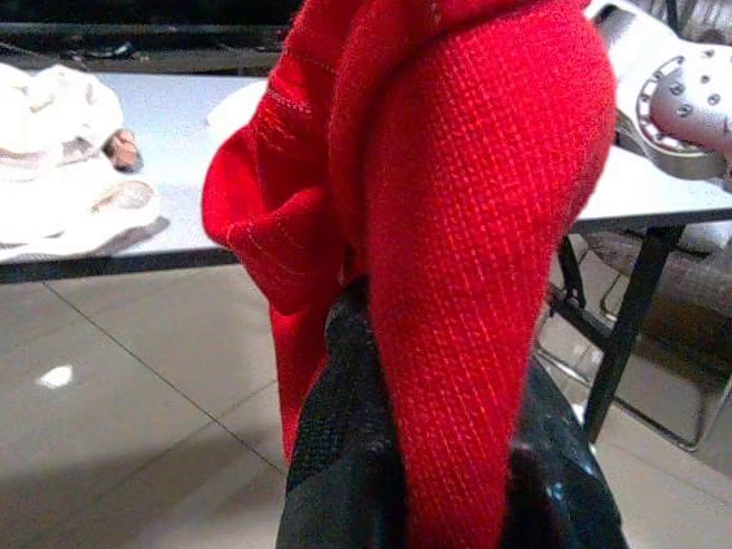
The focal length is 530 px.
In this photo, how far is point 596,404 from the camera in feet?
2.916

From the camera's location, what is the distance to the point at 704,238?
3.589 ft

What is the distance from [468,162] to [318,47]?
0.040 meters

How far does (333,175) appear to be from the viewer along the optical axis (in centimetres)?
6.9

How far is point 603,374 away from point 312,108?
897mm

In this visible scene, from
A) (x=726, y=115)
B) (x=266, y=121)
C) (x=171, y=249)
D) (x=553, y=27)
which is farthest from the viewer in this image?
(x=171, y=249)

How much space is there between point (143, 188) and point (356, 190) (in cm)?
41.8

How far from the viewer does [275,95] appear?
9.3 cm

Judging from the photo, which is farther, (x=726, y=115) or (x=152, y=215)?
(x=152, y=215)

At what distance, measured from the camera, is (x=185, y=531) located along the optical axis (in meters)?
0.916

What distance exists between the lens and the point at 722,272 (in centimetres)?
109.0

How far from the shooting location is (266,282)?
108 millimetres

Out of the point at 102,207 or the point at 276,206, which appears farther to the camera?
the point at 102,207

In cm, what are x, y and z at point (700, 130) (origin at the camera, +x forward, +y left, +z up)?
(25.6, -16.7, 7.2)

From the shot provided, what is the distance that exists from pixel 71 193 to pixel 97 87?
21.7cm

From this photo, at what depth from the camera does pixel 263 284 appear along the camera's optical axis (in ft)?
0.357

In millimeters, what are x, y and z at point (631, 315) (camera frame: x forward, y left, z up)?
(803, -411, -64)
